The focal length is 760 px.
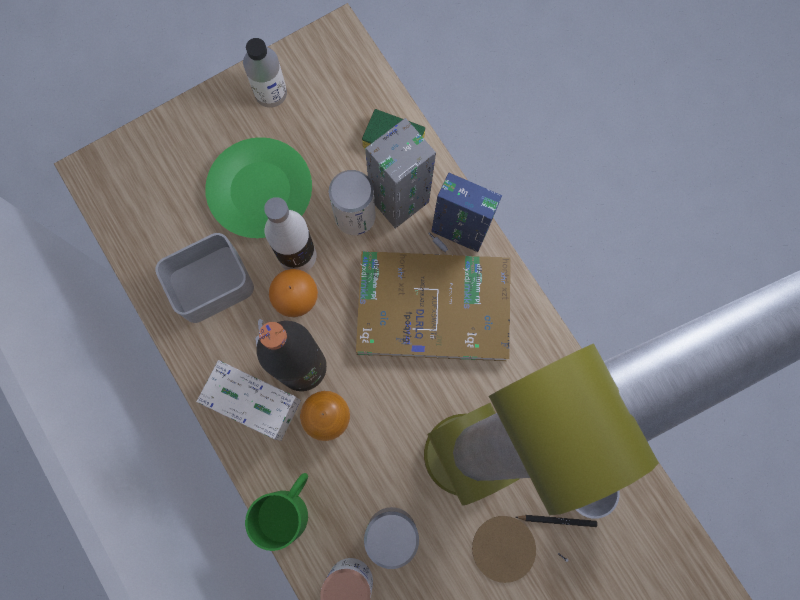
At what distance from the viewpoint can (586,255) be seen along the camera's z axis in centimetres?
194.2

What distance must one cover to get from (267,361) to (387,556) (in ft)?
1.010

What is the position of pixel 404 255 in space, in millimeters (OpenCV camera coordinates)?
(7, -69, 1179)

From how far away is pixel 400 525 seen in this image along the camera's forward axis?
1.015m

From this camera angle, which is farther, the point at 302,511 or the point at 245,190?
the point at 245,190

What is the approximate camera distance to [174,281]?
119.2 cm

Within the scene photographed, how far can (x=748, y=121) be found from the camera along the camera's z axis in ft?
6.644

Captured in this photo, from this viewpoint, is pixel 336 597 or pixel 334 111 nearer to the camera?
pixel 336 597

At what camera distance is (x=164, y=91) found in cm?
202.7

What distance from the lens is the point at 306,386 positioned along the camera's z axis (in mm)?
1110

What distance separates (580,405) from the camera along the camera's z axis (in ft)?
1.763

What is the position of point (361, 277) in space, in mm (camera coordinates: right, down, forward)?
(-60, -35, 1171)

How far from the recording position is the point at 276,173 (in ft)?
4.038

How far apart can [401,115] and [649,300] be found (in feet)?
3.162

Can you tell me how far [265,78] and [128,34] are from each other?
110.9 centimetres

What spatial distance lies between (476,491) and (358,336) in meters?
0.333

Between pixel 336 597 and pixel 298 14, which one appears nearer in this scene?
pixel 336 597
